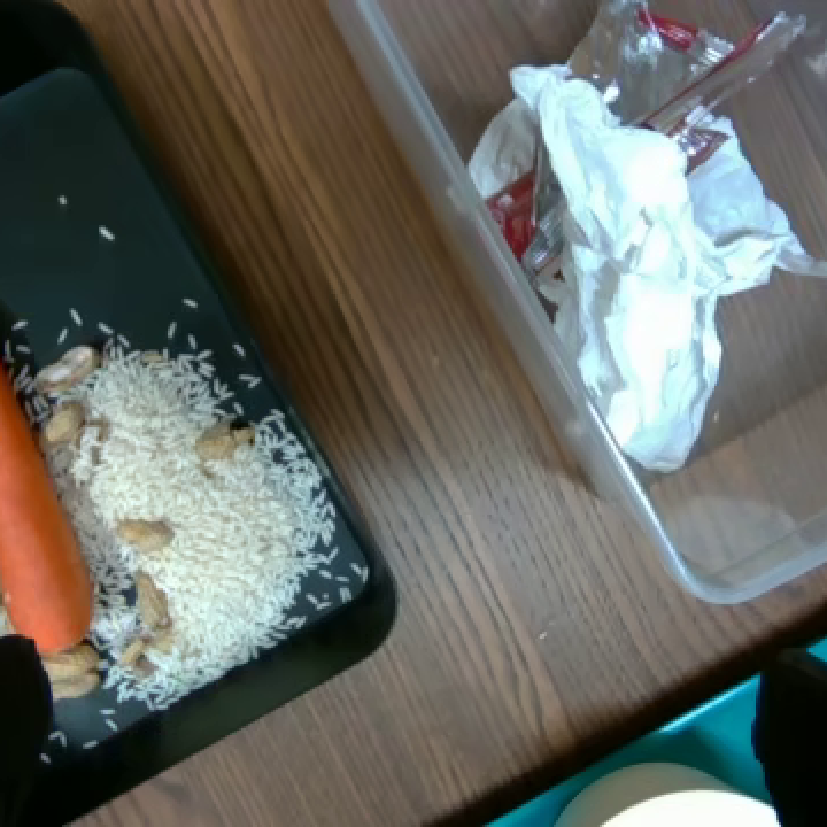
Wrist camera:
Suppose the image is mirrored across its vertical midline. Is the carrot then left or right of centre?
right

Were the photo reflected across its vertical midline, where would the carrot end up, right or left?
right

